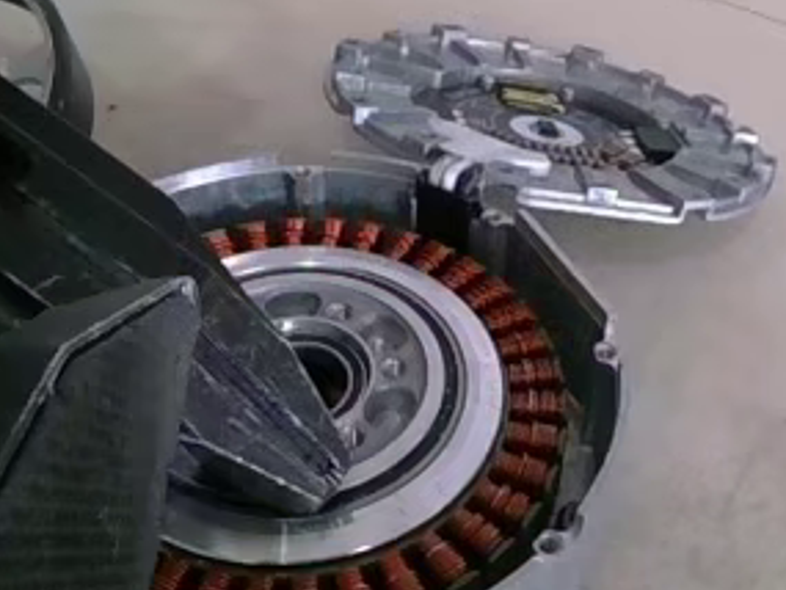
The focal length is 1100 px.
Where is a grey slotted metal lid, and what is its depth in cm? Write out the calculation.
Position in the image: (580, 133)
Edges: (330, 90), (774, 162)
Apparent span = sqrt((774 - 330)^2 + (162 - 90)^2) = 450 px
Physical span: about 8.9 cm
Depth = focal length * physical span / apparent span = 1100 * 8.9 / 450 = 21.8 cm
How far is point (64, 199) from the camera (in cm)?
13.6
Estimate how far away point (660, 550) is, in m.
0.166
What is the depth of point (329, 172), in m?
0.189
